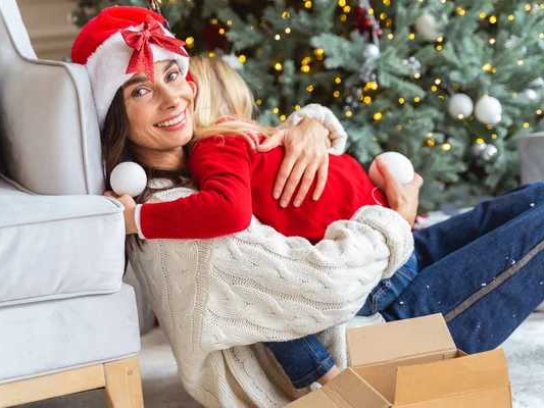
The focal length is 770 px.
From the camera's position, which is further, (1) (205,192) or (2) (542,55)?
(2) (542,55)

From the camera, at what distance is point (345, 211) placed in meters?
1.47

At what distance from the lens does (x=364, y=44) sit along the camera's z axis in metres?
2.34

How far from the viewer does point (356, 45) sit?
7.62 ft

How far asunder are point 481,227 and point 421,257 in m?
0.15

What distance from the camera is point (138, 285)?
2.21m

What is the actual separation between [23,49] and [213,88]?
0.46m

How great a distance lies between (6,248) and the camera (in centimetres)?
119

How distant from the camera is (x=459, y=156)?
8.30ft

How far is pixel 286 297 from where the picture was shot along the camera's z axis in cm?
129

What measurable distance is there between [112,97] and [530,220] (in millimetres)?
819

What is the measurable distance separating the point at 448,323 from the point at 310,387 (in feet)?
0.93

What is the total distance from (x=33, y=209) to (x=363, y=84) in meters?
1.42

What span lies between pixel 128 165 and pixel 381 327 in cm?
52

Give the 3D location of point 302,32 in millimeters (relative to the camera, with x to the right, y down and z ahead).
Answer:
(96, -538, 2405)

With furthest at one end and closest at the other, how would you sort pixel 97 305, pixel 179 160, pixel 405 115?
1. pixel 405 115
2. pixel 179 160
3. pixel 97 305

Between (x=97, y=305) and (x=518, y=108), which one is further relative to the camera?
(x=518, y=108)

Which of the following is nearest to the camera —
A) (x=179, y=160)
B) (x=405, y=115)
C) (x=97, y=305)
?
(x=97, y=305)

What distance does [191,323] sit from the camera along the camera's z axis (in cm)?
130

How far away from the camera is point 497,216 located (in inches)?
64.6

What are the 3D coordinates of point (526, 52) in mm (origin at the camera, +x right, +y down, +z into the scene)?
(846, -505, 2554)

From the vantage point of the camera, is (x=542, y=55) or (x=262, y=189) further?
(x=542, y=55)

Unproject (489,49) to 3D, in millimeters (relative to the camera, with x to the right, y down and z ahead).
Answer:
(695, -495, 2454)
